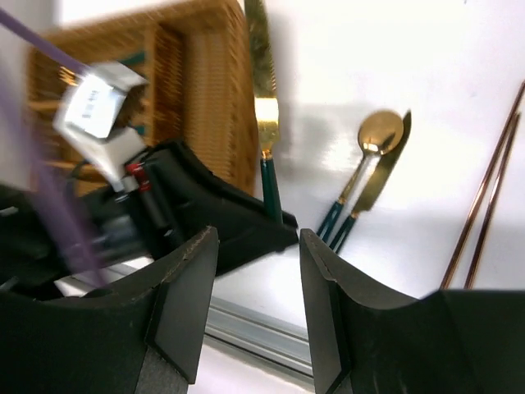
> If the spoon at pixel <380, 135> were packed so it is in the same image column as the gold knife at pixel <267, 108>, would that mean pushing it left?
Yes
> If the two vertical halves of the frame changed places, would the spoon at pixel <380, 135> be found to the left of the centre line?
Yes
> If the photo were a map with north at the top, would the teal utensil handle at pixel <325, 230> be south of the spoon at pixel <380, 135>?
Yes
